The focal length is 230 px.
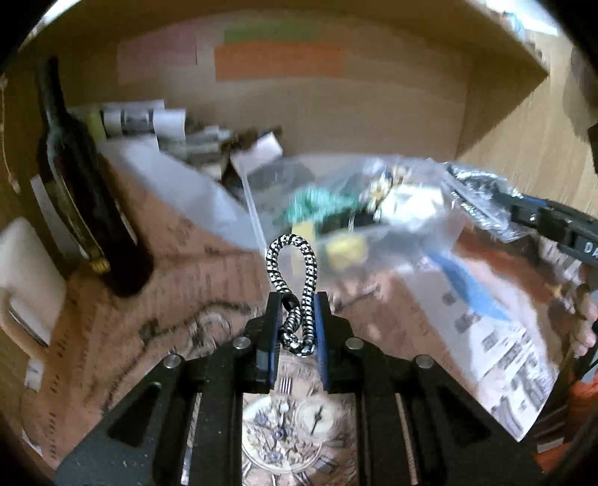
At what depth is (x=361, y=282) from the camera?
23.1 cm

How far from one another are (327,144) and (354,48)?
19.3 centimetres

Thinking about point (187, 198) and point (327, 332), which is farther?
point (187, 198)

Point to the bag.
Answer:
(478, 202)

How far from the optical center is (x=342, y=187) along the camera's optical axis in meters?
0.356

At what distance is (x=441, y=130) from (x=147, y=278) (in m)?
0.606

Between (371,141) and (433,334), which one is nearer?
(433,334)

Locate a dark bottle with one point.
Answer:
[82,194]

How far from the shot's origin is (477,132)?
347 millimetres

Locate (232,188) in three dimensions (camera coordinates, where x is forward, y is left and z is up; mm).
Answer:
(315, 95, 76)

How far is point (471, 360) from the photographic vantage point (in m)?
0.147

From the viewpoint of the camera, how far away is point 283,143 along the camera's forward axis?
1.238 ft

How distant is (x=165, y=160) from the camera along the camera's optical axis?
0.223 metres

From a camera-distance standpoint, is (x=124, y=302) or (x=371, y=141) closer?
(x=124, y=302)

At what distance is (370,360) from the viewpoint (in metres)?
0.065

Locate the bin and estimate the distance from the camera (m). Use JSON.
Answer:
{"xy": [336, 209], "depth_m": 0.243}

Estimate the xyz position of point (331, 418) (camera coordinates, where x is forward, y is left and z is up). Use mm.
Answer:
(126, -24, -126)

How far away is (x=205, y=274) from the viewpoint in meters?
0.238

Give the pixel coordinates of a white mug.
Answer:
(22,283)

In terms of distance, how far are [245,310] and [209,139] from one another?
0.682ft

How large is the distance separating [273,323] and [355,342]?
0.035 m
